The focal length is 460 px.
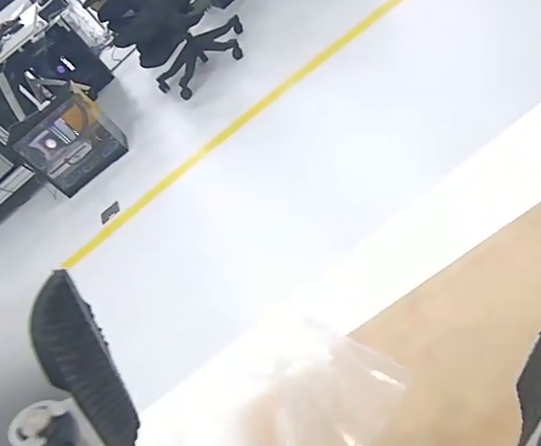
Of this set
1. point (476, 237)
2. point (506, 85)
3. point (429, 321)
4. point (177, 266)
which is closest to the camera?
point (429, 321)

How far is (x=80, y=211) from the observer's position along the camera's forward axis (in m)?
2.686

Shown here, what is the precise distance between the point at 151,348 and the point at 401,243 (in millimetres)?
1340

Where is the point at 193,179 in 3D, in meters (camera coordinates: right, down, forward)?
(-0.355, -0.199, 2.229)

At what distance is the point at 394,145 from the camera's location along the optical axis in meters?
1.625

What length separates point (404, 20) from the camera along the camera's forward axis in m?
2.134

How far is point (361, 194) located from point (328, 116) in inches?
20.91

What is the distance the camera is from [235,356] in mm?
527

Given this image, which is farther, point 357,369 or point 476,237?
point 476,237

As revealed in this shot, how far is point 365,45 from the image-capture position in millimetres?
2185

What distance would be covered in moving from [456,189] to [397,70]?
61.55 inches

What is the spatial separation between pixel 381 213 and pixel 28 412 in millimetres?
1421

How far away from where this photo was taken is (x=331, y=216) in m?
1.559

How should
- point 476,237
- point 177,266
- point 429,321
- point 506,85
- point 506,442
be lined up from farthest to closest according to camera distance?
point 177,266
point 506,85
point 476,237
point 429,321
point 506,442

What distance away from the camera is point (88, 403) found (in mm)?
102

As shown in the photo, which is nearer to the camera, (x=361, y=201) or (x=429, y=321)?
(x=429, y=321)

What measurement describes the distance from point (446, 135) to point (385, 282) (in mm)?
1196

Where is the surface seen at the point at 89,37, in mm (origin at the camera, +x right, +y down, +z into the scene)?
(-1565, -1596, 4308)

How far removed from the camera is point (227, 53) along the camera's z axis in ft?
9.878

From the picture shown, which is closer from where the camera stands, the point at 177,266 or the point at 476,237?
the point at 476,237

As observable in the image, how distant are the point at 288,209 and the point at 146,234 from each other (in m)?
0.779

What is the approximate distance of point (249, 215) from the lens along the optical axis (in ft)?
5.951

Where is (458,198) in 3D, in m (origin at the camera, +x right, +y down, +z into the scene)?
(0.204, -0.027, 0.491)
